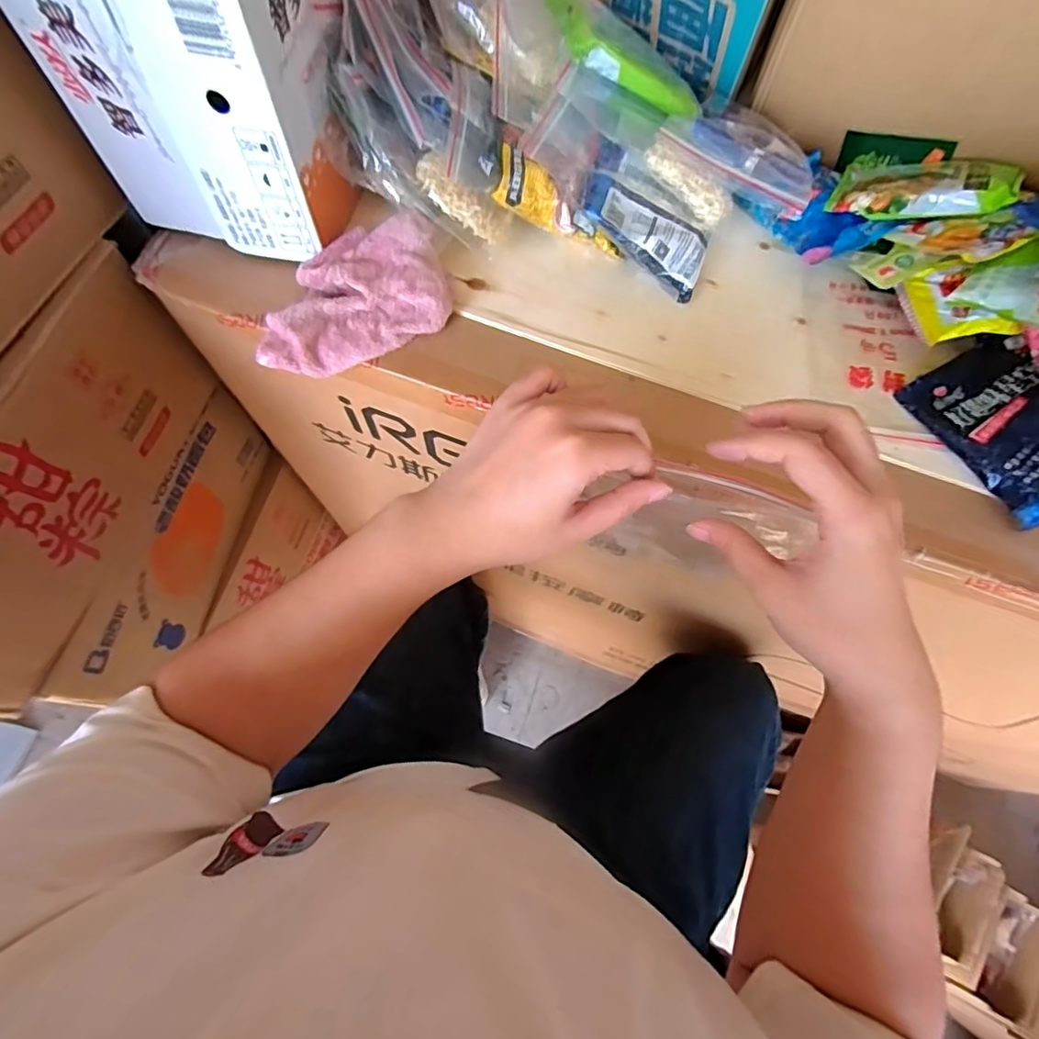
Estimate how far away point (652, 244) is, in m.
0.48
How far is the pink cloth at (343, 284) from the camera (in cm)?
46.7
